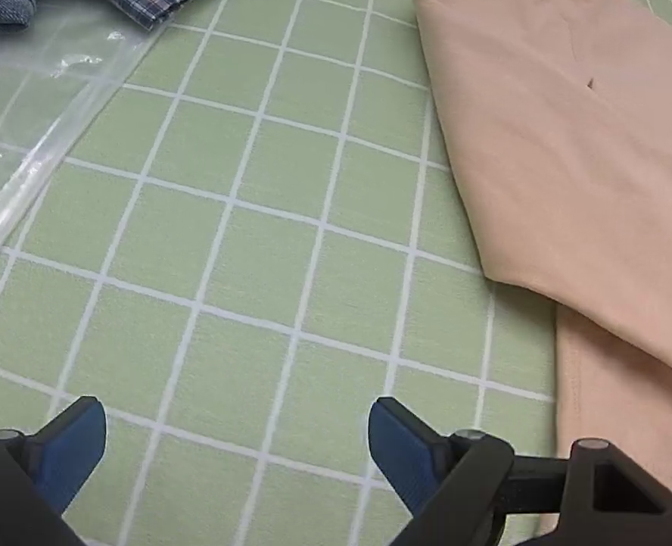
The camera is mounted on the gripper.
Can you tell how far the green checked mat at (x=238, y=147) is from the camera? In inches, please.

9.3 inches

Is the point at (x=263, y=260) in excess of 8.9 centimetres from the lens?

Yes

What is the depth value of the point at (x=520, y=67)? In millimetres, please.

292 millimetres

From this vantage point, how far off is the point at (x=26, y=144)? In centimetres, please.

21.2 centimetres

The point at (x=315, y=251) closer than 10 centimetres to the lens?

No

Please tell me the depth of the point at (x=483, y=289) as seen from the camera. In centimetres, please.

23.4 centimetres

